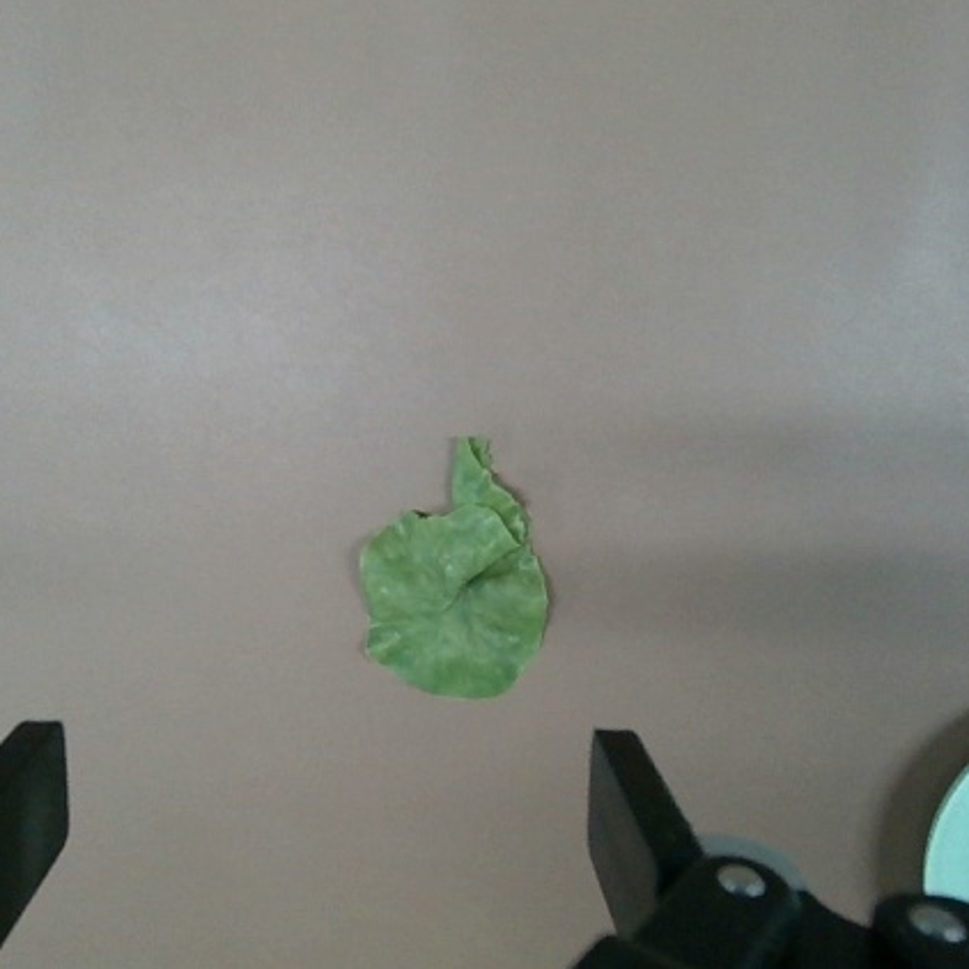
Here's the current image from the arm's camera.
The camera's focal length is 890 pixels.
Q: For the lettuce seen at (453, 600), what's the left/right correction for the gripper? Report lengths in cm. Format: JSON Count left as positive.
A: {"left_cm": -4.7}
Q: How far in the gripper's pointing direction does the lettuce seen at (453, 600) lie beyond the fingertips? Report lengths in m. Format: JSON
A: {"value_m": 0.324}
